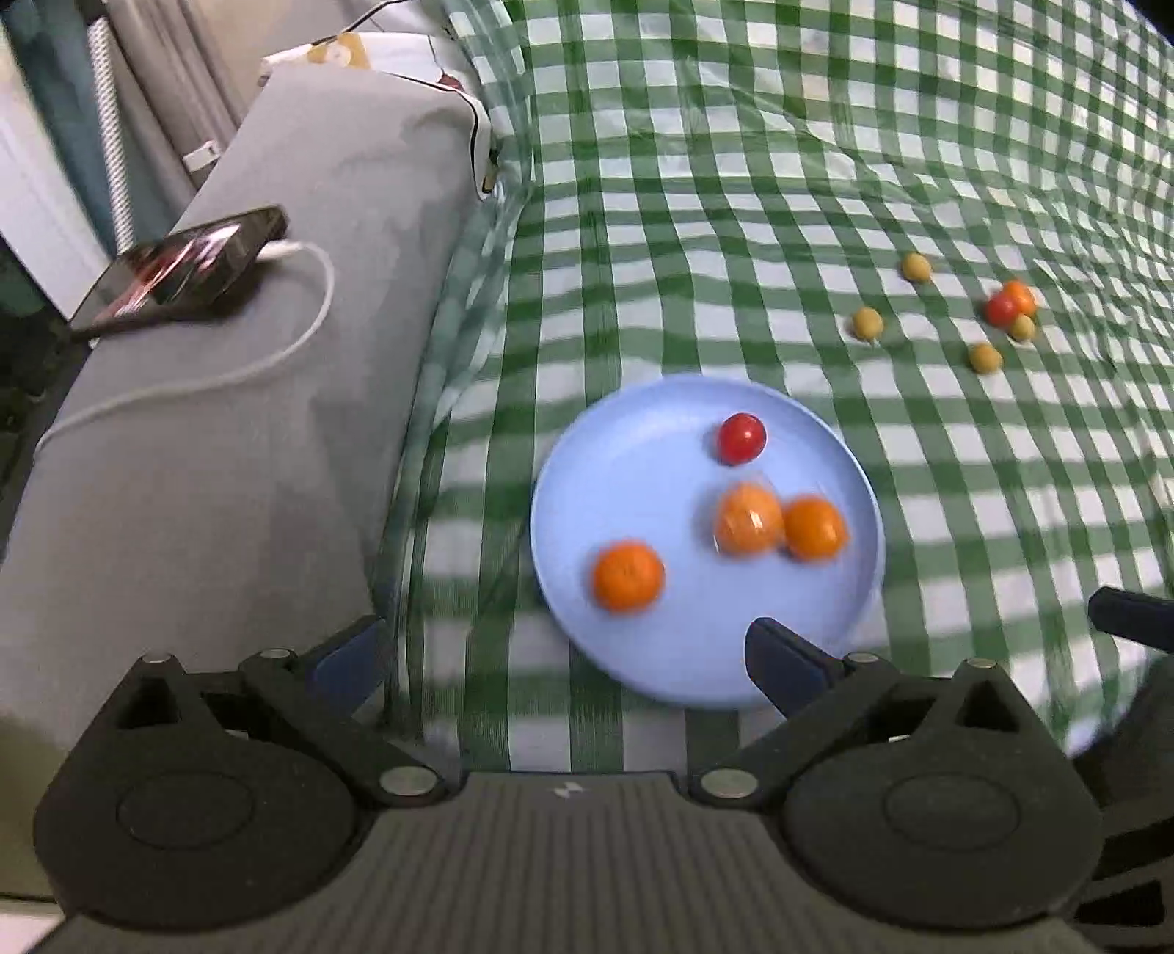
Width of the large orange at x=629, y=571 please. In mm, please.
36

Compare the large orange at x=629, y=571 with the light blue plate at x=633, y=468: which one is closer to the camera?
large orange

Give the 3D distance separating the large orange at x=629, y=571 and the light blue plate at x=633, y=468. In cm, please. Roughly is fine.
8

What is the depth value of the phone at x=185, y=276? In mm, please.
213

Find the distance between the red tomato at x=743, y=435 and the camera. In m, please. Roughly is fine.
0.31

